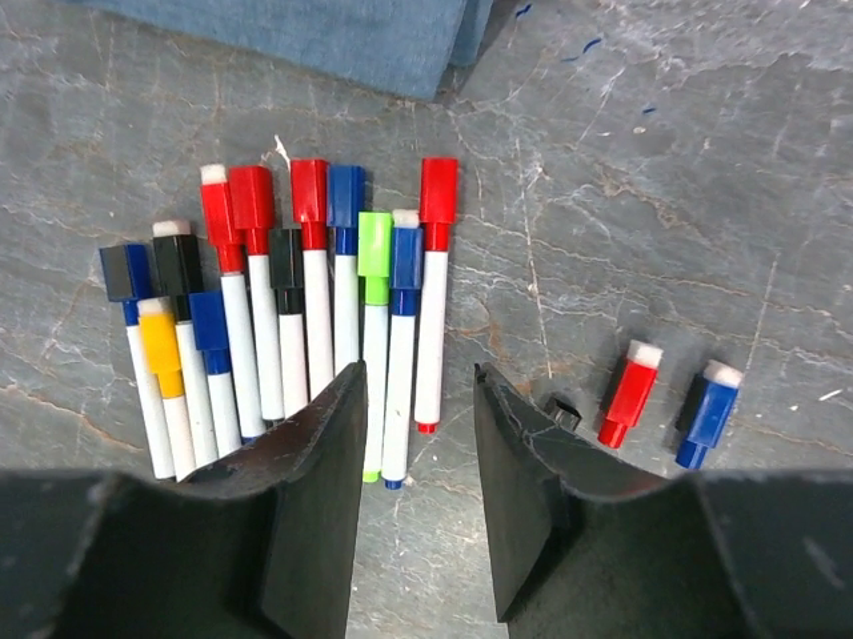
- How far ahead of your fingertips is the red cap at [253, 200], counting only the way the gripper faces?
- I'd say 78 millimeters.
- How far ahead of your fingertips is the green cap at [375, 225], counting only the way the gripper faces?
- I'd say 67 millimeters.
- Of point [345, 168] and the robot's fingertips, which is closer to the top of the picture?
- Point [345, 168] is closer to the top edge than the robot's fingertips.
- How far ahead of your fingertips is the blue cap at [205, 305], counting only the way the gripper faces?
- I'd say 54 millimeters.
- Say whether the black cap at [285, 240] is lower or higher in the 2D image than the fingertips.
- The black cap at [285, 240] is higher in the 2D image.
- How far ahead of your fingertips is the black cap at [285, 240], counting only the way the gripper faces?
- I'd say 68 millimeters.
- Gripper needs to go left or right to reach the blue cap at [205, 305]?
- Left, as far as I can tell.
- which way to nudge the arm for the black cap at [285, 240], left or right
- The black cap at [285, 240]? left.
